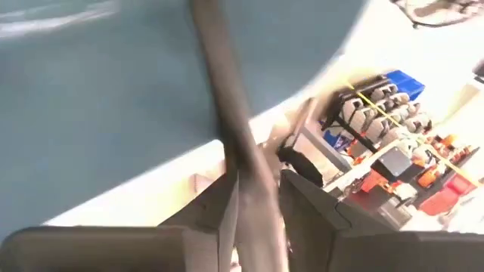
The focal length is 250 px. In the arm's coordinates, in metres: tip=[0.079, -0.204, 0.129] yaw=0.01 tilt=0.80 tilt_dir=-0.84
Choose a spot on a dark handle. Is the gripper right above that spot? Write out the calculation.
Dark handle: at (228, 113)
Where the gripper would land: (225, 132)
Offset right in the picture: about 0.005 m
Offset up in the picture: about 0.005 m
Picture right, in the arm's axes = (cos(yaw), sin(yaw)) = (cos(0.01), sin(0.01)) = (1.000, 0.010)
Picture up, in the arm's axes = (-sin(yaw), cos(yaw)) = (-0.010, 1.000)
Move = offset right * picture right + offset up * picture up = 0.005 * (1.000, 0.010) + 0.005 * (-0.010, 1.000) = (0.005, 0.005) m
New position = tip + move = (0.079, -0.204) + (0.005, 0.005) = (0.084, -0.199) m
Length of the move = sqrt(0.005^2 + 0.005^2) = 0.007 m
Lined up (within 0.02 m)? 0.007 < 0.02, so yes
